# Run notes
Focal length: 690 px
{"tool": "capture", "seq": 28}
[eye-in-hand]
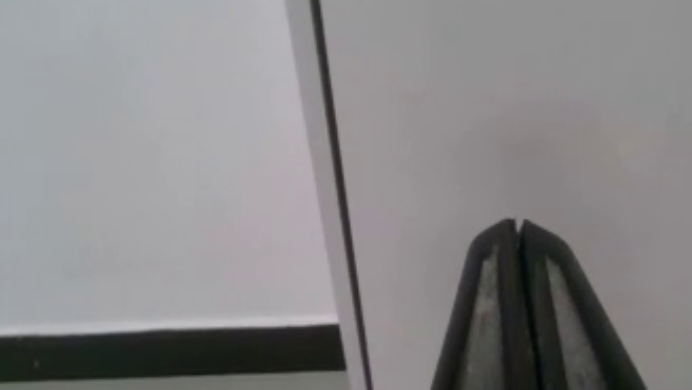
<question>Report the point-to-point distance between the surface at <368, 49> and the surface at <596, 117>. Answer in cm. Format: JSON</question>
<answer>{"answer_cm": 11.1}</answer>
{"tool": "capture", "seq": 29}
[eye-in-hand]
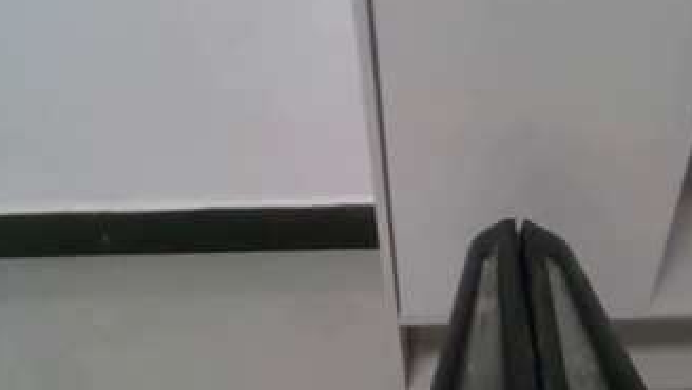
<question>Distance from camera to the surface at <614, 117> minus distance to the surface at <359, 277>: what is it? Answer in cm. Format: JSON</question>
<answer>{"answer_cm": -46.7}</answer>
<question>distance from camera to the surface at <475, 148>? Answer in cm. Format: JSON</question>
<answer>{"answer_cm": 61.3}</answer>
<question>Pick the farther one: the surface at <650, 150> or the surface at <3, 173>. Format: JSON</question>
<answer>{"answer": "surface at <3, 173>"}</answer>
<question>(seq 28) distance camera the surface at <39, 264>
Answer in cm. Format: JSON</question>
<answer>{"answer_cm": 83.4}</answer>
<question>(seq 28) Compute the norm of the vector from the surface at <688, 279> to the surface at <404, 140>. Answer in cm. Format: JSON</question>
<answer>{"answer_cm": 18.9}</answer>
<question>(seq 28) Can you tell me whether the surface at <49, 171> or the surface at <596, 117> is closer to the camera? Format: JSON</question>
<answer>{"answer": "surface at <596, 117>"}</answer>
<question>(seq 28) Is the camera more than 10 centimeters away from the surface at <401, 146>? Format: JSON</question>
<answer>{"answer": true}</answer>
